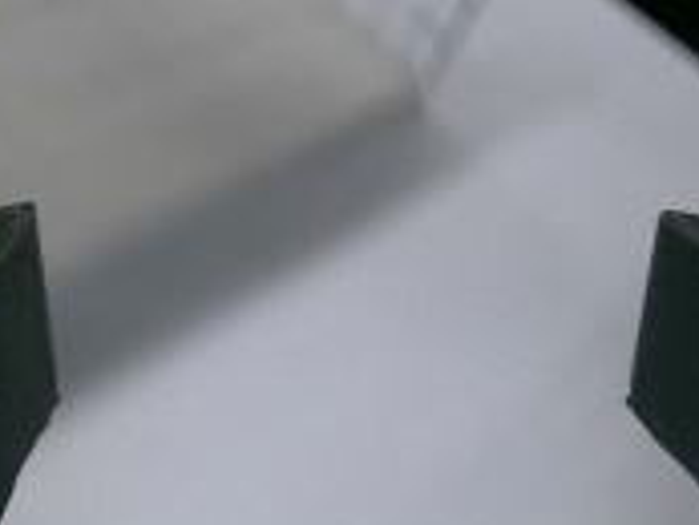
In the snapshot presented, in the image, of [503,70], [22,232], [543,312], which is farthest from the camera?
[503,70]

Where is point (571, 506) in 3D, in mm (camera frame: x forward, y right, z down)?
(322, 80, 89)

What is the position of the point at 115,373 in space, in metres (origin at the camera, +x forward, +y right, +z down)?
(0.286, -0.078, 0.037)

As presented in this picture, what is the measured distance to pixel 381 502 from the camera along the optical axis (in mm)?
294

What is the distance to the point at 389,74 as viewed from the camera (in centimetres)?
44.9

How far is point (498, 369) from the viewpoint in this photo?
0.351 meters

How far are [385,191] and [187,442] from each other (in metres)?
0.158

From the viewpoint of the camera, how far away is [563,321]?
0.382 m

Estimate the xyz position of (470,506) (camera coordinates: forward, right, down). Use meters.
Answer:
(0.306, 0.042, 0.085)

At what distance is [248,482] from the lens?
280 millimetres

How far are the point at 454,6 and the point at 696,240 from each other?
441 mm

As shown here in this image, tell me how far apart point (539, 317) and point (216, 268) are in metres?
0.141

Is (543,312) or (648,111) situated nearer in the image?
(543,312)

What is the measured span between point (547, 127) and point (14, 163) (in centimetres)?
27.5

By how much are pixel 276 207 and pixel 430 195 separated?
78mm

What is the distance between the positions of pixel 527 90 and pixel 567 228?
0.330ft

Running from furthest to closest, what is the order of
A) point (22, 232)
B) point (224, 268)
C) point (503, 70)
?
1. point (503, 70)
2. point (224, 268)
3. point (22, 232)

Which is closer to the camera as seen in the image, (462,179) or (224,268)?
(224,268)

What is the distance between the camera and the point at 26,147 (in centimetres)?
33.0

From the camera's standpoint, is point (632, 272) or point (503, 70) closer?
point (632, 272)

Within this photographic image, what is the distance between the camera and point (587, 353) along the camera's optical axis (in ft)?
1.230

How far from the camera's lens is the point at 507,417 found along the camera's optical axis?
33.7cm

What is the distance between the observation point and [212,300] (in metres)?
0.319
